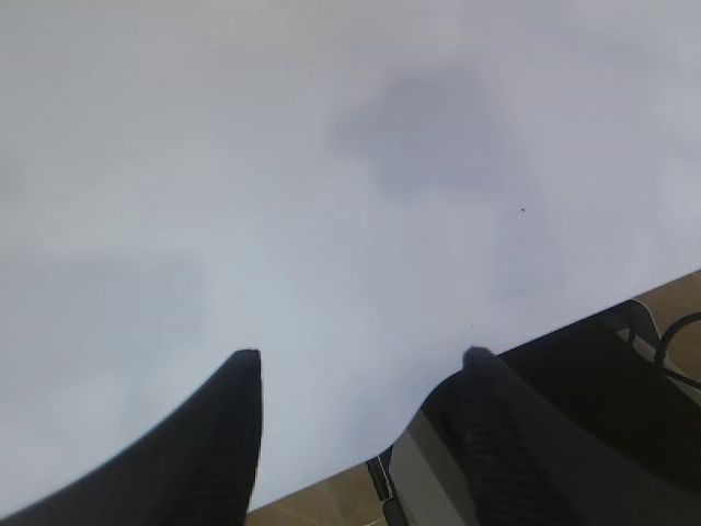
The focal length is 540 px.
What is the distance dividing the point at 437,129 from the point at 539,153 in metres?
0.06

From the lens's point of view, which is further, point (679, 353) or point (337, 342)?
point (679, 353)

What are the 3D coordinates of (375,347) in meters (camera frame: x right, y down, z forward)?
(0.013, 0.056, 0.299)

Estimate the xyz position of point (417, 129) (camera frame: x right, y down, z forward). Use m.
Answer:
(0.038, -0.066, 0.304)

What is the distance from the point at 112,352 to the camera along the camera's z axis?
29.2 cm

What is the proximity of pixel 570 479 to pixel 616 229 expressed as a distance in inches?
10.58

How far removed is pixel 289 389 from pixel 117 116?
17.7 cm

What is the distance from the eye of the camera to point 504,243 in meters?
0.30

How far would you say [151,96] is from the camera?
0.979 ft

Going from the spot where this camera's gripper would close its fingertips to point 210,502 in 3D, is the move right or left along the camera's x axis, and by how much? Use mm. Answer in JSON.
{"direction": "left", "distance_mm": 24}

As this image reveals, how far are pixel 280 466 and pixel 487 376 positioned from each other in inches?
8.80

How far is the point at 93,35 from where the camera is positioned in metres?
0.30

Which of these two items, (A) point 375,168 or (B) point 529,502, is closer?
(B) point 529,502

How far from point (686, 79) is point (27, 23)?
14.59 inches

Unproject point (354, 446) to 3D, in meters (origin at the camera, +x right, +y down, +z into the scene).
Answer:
(0.002, 0.110, 0.297)

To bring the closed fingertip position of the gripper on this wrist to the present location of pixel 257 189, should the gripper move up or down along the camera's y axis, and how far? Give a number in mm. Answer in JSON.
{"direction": "up", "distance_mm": 63}

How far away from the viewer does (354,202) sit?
301mm

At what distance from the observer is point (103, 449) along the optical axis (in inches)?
11.42

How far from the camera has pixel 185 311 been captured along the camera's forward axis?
29.5cm

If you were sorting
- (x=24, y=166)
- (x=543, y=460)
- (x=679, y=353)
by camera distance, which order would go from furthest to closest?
(x=679, y=353) → (x=24, y=166) → (x=543, y=460)

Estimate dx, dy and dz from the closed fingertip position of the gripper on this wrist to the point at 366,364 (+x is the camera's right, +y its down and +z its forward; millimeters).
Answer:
(6, 34, 178)

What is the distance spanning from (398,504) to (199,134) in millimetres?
741

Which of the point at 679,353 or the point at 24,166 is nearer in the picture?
the point at 24,166

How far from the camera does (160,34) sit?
300mm

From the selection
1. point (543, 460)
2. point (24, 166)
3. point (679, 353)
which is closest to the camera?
point (543, 460)

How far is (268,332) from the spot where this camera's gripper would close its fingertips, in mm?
183

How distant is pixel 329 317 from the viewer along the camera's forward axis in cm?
29.8
